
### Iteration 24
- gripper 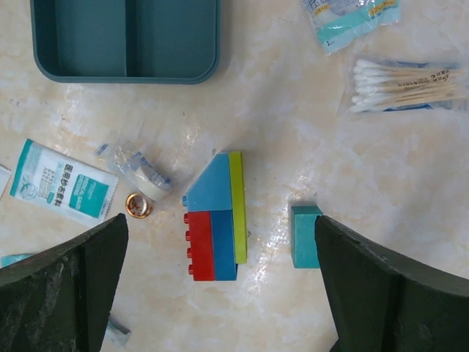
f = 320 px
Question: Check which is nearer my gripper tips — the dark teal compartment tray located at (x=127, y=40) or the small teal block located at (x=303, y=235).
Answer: Of the two candidates, the dark teal compartment tray located at (x=127, y=40) and the small teal block located at (x=303, y=235), the one nearest the TCP is the small teal block.

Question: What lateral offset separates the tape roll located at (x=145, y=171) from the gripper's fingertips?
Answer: To be in line with the tape roll located at (x=145, y=171), the fingertips should slide 6.9 centimetres to the left.


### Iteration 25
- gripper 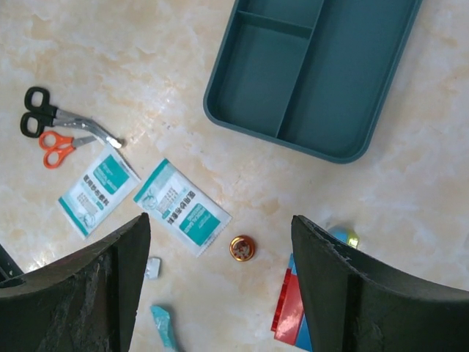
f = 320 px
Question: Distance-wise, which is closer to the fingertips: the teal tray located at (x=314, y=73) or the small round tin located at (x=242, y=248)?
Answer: Considering the teal tray located at (x=314, y=73) and the small round tin located at (x=242, y=248), the one nearest the gripper tips turns out to be the small round tin.


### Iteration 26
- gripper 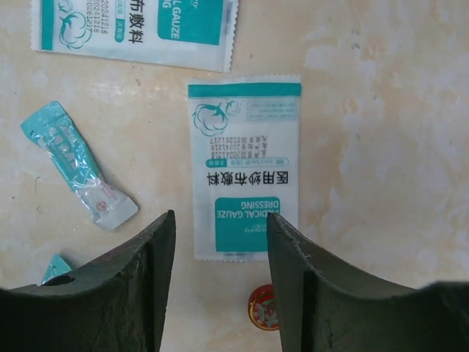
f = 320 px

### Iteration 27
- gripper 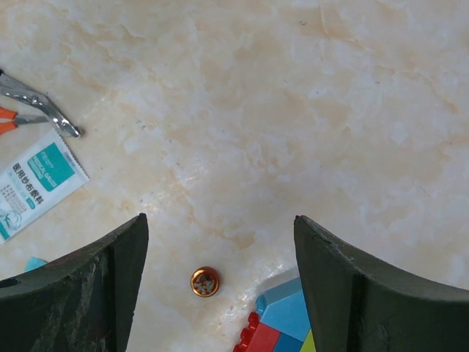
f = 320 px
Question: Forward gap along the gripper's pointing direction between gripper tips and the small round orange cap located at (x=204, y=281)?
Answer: The along-axis distance from the fingertips to the small round orange cap located at (x=204, y=281) works out to 3.1 centimetres.

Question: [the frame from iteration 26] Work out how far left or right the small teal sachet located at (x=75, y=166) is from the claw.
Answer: The sideways correction needed to align the end effector with the small teal sachet located at (x=75, y=166) is 7.8 centimetres to the left.

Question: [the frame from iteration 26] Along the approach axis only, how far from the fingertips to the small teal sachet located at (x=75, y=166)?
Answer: Projected onto the approach axis, the distance from the fingertips to the small teal sachet located at (x=75, y=166) comes to 3.3 centimetres.

